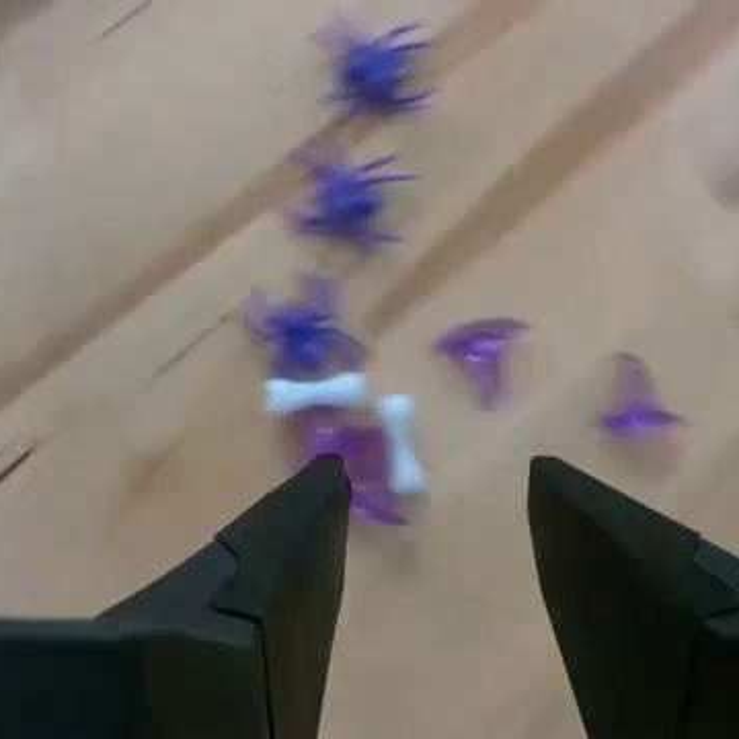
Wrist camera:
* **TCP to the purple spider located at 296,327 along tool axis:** 7cm
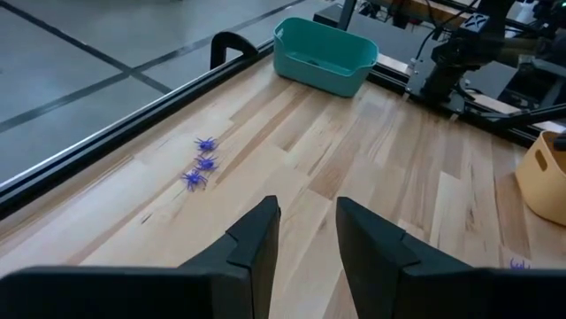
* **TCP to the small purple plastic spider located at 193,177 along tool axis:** 24cm
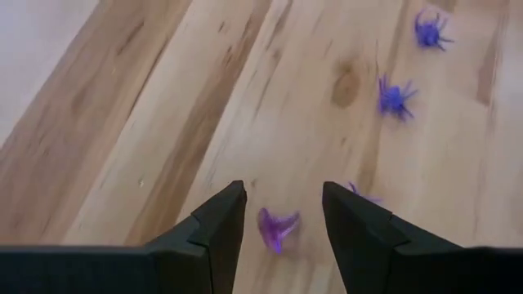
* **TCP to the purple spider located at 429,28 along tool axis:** 12cm
